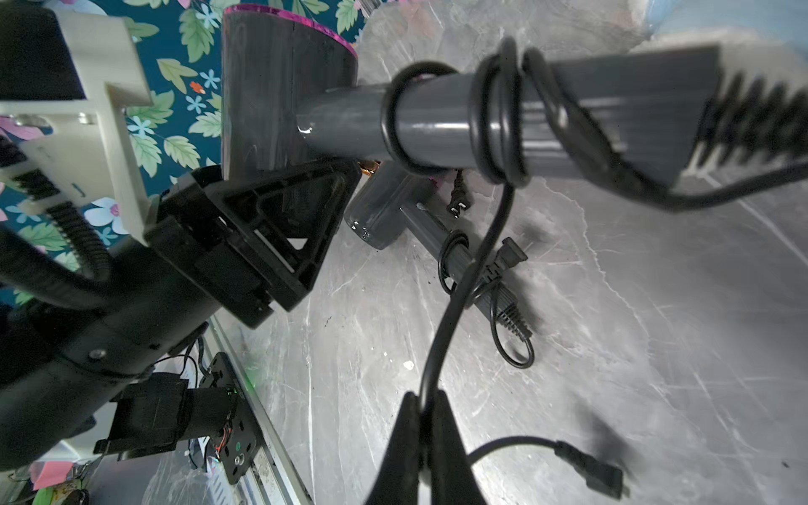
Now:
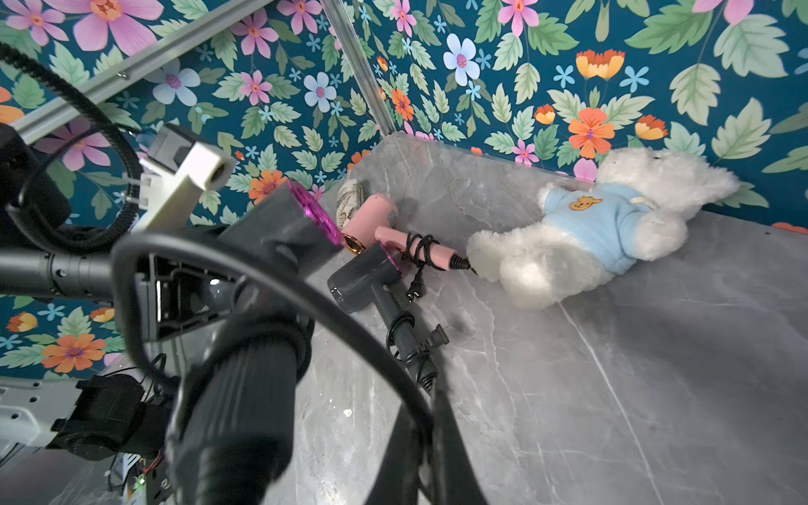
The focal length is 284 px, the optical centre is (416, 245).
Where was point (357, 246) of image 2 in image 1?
[371, 164]
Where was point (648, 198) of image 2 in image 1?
out of view
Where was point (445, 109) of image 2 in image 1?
out of view
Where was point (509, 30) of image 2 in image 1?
out of view
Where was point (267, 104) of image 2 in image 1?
[203, 1]
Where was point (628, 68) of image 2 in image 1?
out of view
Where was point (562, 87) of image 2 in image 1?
out of view
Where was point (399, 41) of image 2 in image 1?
out of view
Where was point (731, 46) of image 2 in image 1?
out of view
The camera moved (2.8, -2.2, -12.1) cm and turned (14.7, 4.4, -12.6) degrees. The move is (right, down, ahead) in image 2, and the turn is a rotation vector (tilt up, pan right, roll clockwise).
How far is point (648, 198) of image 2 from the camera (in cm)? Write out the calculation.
In image 1: out of view, so can't triangulate
Estimated depth ≈ 33.3 cm
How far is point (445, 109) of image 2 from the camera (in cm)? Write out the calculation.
In image 1: out of view, so can't triangulate
Estimated depth ≈ 66.6 cm
